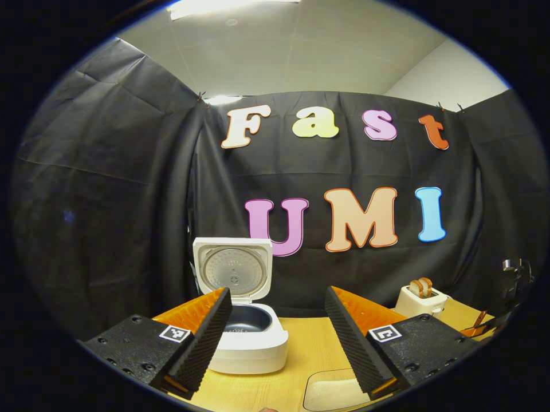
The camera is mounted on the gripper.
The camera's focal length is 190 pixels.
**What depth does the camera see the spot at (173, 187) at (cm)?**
75.5cm

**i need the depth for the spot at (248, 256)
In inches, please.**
19.9in

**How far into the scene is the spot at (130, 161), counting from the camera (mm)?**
479mm

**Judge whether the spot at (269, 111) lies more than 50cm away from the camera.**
Yep

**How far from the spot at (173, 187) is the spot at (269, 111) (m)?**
0.695m

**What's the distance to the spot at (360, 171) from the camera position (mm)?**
727mm

